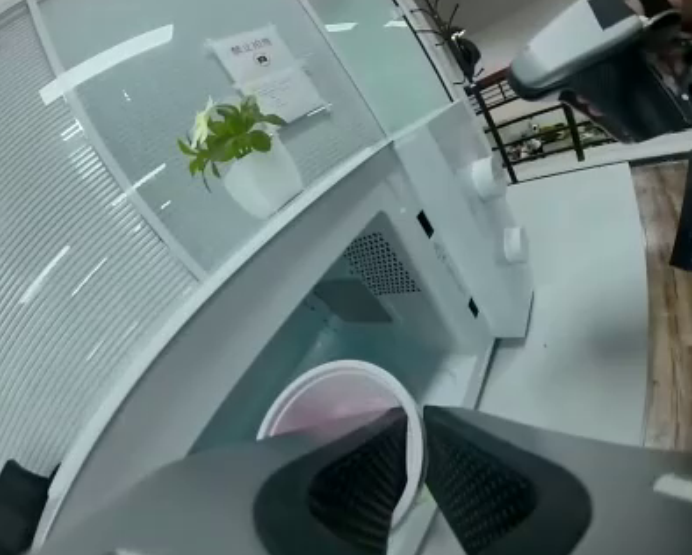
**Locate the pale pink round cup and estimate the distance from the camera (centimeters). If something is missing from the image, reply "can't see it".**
327,401, 12.9 cm

